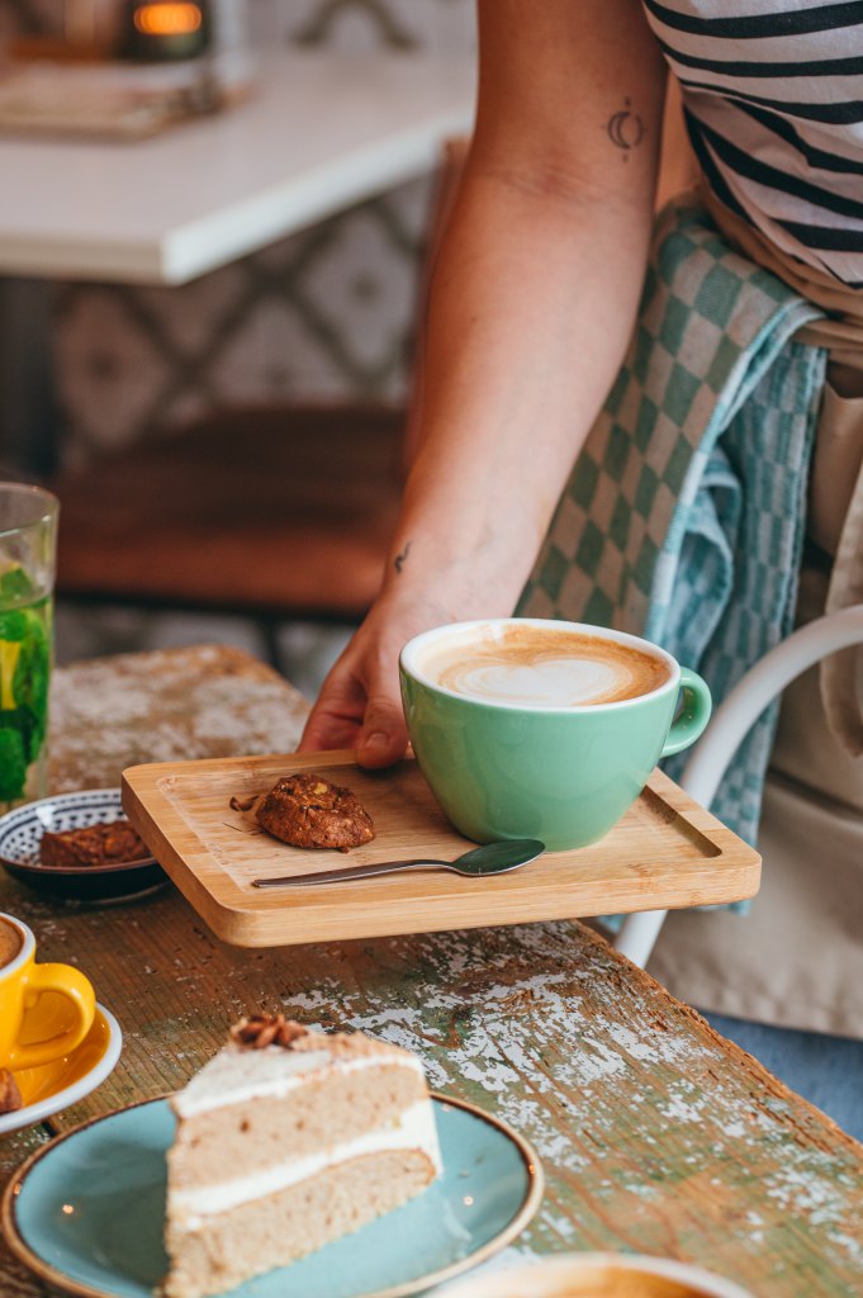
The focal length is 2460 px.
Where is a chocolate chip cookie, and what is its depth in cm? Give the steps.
Location: (314, 814)
Edges: (261, 801), (374, 828)
Span in pixels = sqrt((374 - 261)^2 + (828 - 801)^2) = 116 px
Real span ≈ 4.7 cm
Distance = focal length * real span / span in pixels = 2460 * 4.7 / 116 = 99.7 cm
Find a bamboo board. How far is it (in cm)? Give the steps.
Location: (415, 824)
Edges: (133, 824), (757, 876)
Span in pixels = sqrt((757 - 133)^2 + (876 - 824)^2) = 626 px
Real span ≈ 25.1 cm
Distance = focal length * real span / span in pixels = 2460 * 25.1 / 626 = 98.6 cm
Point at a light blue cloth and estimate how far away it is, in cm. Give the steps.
Location: (695, 482)
Edges: (679, 772), (710, 222)
Span in pixels = sqrt((710 - 679)^2 + (772 - 222)^2) = 551 px
Real span ≈ 28.3 cm
Distance = focal length * real span / span in pixels = 2460 * 28.3 / 551 = 126.3 cm
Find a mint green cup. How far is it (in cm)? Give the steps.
Location: (541, 743)
Edges: (412, 743), (692, 743)
Span in pixels = 692 - 412 = 280 px
Real span ≈ 11.3 cm
Distance = focal length * real span / span in pixels = 2460 * 11.3 / 280 = 99.3 cm
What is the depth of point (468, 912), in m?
0.952
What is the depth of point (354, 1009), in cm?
100.3
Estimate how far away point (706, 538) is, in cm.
126.1
